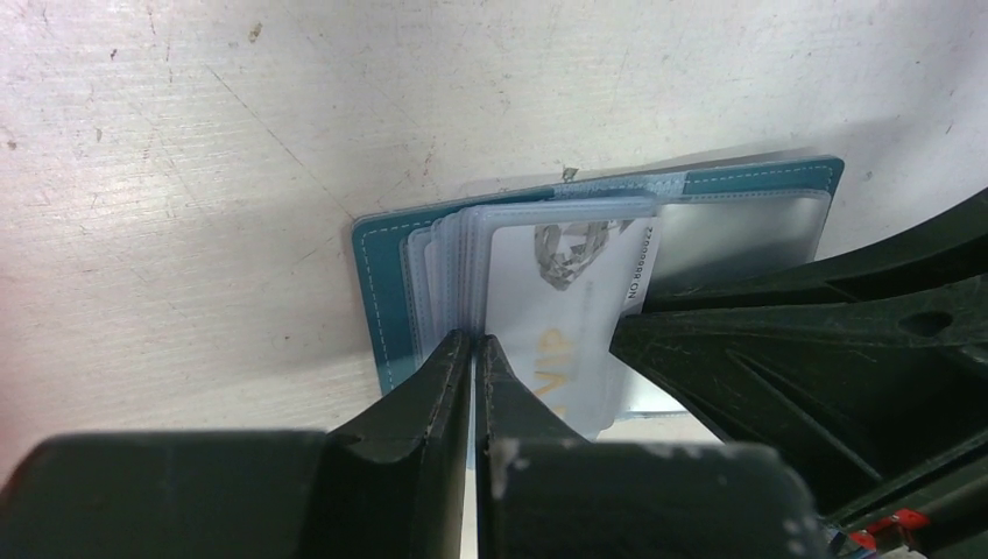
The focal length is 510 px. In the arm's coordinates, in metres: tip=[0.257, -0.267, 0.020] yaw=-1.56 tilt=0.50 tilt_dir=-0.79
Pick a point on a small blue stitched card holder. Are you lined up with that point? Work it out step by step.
Small blue stitched card holder: pixel (382, 230)
Spot straight below the gripper: (459, 318)
Error right in the image ≈ -0.021 m
Error up in the image ≈ 0.035 m
Image right, in the arm's axes = (cos(yaw), sin(yaw)) = (cos(-1.56), sin(-1.56)) = (0.011, -1.000)
Image up, in the arm's axes = (-sin(yaw), cos(yaw)) = (1.000, 0.011)
Move = error right × image right + error up × image up = -0.021 × (0.011, -1.000) + 0.035 × (1.000, 0.011) = (0.035, 0.021) m
New position = tip + move = (0.257, -0.267) + (0.035, 0.021) = (0.292, -0.246) m
Length of the move = √(0.035² + 0.021²) = 0.041 m
Lined up (within 0.02 m)? 0.041 ≥ 0.02, so no
